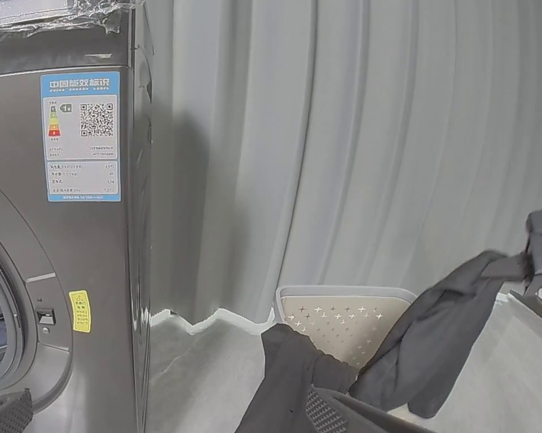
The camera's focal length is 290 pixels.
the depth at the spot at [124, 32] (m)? About 0.192 metres from the camera.
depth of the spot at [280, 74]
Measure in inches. The depth is 32.1 inches.
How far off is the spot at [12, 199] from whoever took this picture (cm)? Depth: 19.5 centimetres.
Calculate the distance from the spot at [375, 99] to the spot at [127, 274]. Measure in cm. It comes to 98.0 centimetres.
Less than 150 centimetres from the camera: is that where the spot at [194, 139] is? Yes.
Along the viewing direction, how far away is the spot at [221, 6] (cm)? I'd estimate 66.6 centimetres.
